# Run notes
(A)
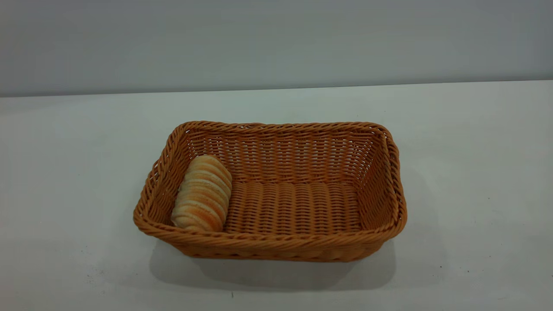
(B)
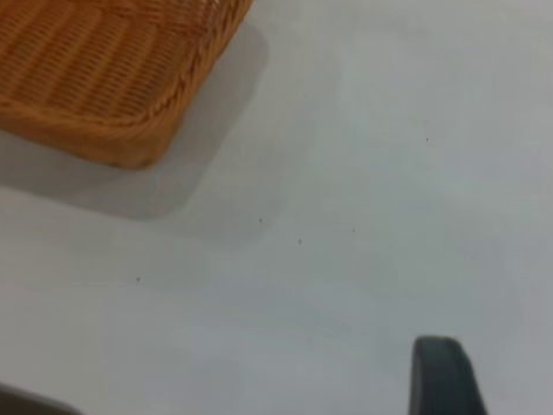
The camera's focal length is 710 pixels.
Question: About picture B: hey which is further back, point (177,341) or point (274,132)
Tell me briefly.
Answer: Probably point (274,132).

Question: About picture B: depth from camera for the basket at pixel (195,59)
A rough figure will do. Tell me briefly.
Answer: Estimated at 43 cm.

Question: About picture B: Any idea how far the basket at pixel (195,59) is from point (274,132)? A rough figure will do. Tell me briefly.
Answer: Somewhere around 11 cm.

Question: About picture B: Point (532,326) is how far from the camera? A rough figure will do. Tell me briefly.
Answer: That's 46 cm.

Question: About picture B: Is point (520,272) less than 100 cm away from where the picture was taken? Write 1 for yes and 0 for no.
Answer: 1

